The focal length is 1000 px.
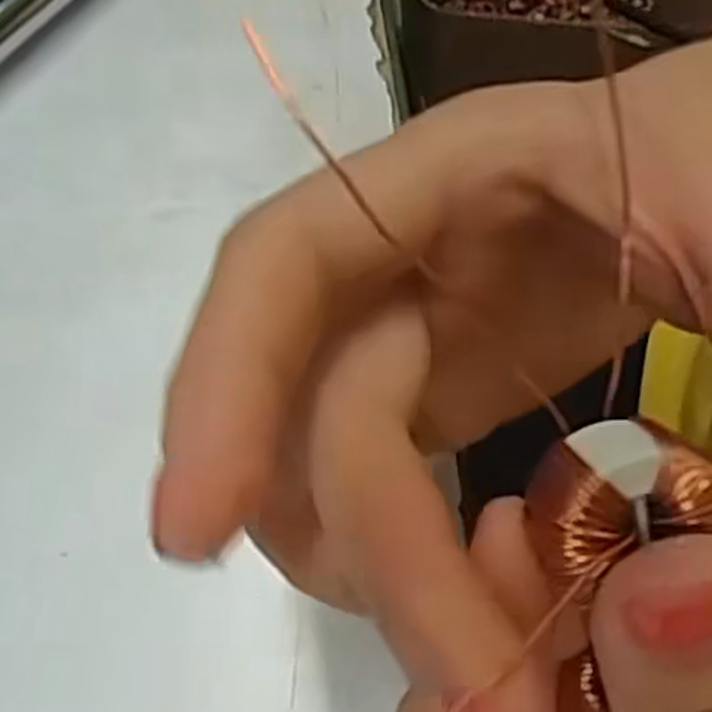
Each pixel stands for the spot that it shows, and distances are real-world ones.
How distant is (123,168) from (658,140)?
0.488 ft

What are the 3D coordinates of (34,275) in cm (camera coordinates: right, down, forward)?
(-7.8, -2.0, 24.8)

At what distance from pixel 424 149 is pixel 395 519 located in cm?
5.4

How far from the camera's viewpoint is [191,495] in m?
0.111

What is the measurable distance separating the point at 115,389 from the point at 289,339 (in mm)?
126

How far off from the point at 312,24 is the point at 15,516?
0.490 feet

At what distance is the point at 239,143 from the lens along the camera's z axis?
0.261 meters

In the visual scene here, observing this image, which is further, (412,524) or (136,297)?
(136,297)

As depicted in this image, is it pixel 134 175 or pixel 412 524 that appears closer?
pixel 412 524

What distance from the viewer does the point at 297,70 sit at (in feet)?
0.874

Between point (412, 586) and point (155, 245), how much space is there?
15.4 cm

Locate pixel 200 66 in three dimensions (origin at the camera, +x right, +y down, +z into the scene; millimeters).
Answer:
(-41, -78, 269)

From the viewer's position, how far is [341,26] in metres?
0.273

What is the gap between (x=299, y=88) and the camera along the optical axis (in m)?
0.265

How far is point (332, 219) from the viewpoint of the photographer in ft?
0.438

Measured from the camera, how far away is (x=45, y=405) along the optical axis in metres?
0.238

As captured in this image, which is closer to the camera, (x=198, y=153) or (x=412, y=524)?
(x=412, y=524)

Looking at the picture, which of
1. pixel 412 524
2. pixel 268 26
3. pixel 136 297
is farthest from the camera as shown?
pixel 268 26

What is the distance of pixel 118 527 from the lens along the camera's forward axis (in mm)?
223

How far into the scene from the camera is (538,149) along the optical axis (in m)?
0.145

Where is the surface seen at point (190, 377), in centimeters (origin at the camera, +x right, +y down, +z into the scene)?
(-1.9, 0.2, 11.8)

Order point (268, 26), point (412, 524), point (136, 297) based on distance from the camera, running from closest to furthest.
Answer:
point (412, 524)
point (136, 297)
point (268, 26)

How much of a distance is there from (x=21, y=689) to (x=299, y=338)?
0.129 metres
